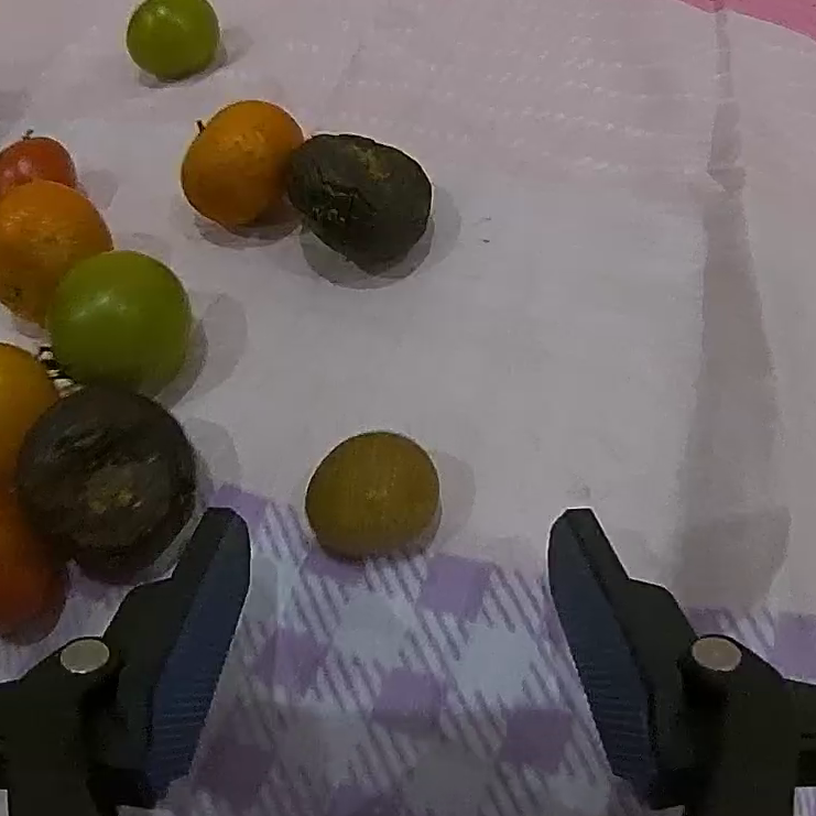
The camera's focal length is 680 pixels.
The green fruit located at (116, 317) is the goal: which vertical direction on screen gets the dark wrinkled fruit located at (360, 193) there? down
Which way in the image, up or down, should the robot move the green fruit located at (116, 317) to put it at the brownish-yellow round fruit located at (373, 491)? down
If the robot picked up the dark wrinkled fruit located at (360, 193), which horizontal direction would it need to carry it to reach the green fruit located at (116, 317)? left
